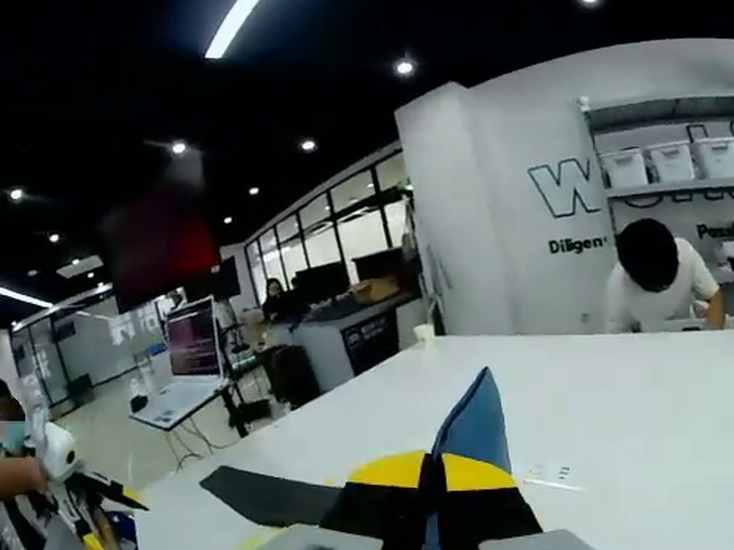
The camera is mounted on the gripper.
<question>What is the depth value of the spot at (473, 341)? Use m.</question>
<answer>1.026 metres</answer>
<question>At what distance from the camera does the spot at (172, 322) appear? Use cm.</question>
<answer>95.6 centimetres</answer>
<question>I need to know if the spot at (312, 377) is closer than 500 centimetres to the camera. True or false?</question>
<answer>True</answer>
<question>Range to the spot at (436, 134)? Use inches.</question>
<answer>102.4 inches</answer>
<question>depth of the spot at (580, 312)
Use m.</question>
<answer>2.104 metres</answer>
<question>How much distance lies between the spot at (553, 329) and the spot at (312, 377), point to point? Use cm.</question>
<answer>217.7 centimetres</answer>
